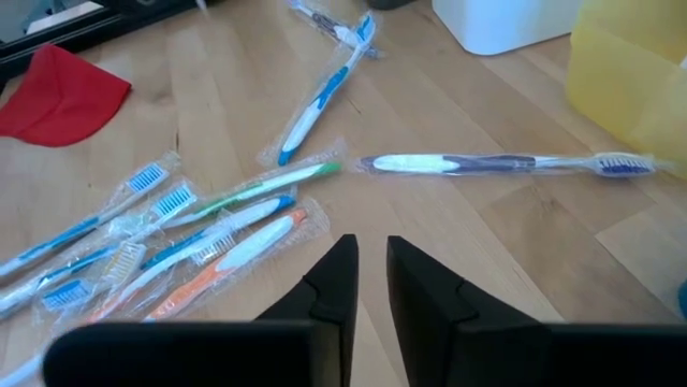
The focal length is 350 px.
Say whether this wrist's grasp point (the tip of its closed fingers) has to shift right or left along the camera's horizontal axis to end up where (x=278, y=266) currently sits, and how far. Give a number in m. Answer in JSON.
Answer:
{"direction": "left", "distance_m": 0.053}

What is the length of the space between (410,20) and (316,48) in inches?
4.21

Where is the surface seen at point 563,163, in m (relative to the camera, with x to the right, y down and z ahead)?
(0.147, -0.018, 0.230)

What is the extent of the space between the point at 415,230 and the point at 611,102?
15.6 centimetres

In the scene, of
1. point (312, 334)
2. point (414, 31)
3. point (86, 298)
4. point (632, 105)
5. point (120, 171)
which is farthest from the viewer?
point (414, 31)

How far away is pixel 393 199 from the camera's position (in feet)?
0.81

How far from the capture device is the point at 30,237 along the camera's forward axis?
0.30 metres

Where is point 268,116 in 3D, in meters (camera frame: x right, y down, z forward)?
(-0.069, -0.070, 0.328)

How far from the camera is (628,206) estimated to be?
0.694 ft

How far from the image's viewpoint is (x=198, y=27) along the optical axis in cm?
47.0

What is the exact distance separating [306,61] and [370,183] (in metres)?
0.18

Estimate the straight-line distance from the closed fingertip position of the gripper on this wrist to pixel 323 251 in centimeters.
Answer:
12.9

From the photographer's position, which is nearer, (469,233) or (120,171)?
(469,233)

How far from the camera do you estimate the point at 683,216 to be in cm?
20.2

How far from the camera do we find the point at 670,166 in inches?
8.39

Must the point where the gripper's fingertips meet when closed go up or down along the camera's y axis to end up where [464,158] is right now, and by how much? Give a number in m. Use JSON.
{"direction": "up", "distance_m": 0.042}

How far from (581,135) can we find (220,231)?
0.881ft

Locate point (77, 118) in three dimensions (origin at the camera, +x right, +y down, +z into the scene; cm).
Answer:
(-29.4, -8.1, 38.4)

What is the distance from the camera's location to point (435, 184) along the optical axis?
0.25m

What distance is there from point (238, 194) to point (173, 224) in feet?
0.18

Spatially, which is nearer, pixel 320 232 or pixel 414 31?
pixel 320 232

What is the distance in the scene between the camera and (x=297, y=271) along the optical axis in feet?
0.75

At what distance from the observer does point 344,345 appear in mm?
60

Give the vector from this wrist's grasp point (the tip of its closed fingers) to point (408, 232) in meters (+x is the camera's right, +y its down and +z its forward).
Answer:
(0.033, 0.009, 0.121)

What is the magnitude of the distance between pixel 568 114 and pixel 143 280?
328mm

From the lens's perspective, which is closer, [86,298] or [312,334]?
[312,334]

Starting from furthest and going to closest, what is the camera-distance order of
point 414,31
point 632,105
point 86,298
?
point 414,31, point 86,298, point 632,105
